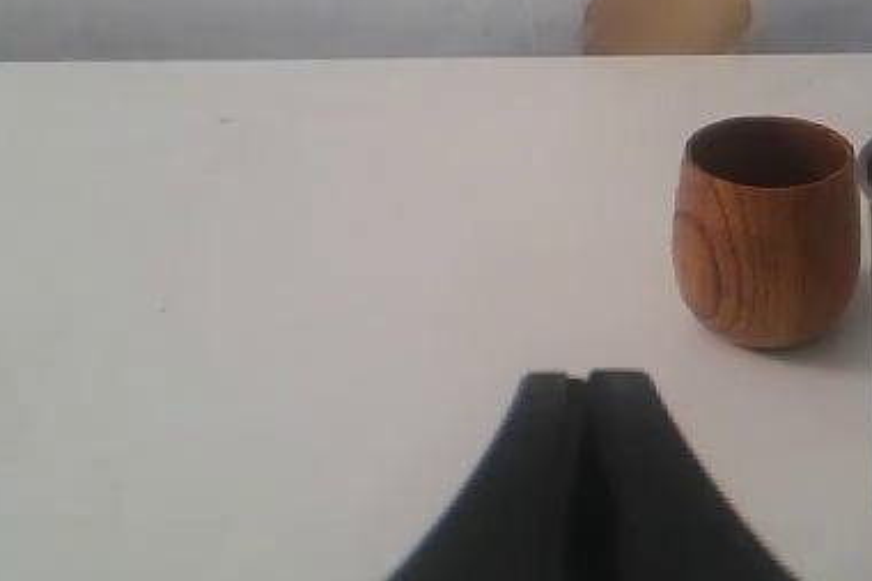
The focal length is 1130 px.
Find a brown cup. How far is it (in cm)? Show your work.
Pixel: (765, 230)
Edge pixels: (766, 118), (766, 347)
Size in the image = 347 - 118 = 229 px
Real size ~ 9.0 cm
Distance = focal length * real size / size in the image = 1130 * 9.0 / 229 = 44.4 cm
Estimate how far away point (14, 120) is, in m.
0.661
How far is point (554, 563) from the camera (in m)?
0.080
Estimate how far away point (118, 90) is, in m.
0.700
